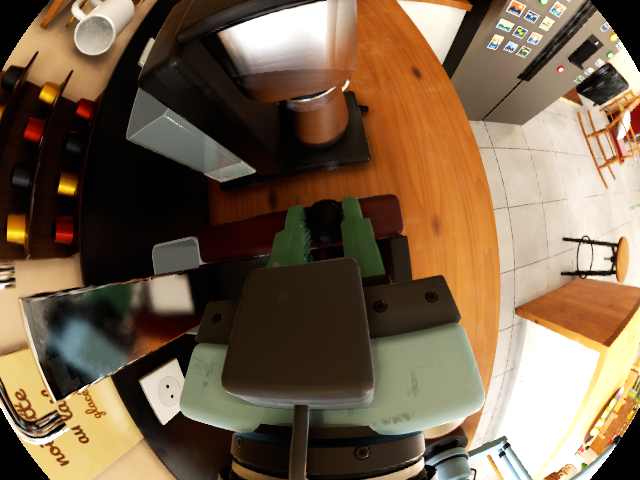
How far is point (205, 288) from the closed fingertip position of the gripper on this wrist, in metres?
0.112

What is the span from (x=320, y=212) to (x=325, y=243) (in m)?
0.033

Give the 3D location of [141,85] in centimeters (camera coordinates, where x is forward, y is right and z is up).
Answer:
(10.0, -14.3, 12.4)

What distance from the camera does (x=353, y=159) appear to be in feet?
1.217

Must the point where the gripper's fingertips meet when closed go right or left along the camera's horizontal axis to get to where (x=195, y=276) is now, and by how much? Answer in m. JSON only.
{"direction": "left", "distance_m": 0.100}

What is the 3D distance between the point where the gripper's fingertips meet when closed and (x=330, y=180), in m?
0.267

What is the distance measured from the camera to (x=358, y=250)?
10.2cm

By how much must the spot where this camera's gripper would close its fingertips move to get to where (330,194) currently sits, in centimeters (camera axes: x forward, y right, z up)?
(24.8, 1.6, 7.0)

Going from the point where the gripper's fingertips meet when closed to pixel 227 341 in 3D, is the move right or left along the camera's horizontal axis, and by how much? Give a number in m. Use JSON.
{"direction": "left", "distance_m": 0.036}

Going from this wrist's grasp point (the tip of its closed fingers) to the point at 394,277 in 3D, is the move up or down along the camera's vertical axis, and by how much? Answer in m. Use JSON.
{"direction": "down", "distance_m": 0.046}

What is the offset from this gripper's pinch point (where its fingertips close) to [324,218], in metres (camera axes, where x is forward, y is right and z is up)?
(-0.016, -0.001, -0.003)

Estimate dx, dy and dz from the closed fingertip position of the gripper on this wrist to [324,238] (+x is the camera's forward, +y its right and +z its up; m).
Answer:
(-0.003, -0.001, -0.015)

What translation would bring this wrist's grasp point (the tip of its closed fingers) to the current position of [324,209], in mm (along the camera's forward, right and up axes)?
(-16, -1, 3)

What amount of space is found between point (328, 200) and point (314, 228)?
34 mm

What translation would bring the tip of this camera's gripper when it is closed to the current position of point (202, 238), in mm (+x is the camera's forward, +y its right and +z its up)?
(28, -115, -15)

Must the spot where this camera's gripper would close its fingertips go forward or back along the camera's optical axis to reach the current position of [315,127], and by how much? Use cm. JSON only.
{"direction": "forward", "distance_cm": 13.6}

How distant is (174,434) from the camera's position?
7.28 inches

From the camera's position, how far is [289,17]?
9.1 cm

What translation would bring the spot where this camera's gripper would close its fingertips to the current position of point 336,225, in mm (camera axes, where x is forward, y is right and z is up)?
(-15, 7, -7)

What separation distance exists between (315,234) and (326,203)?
22 millimetres
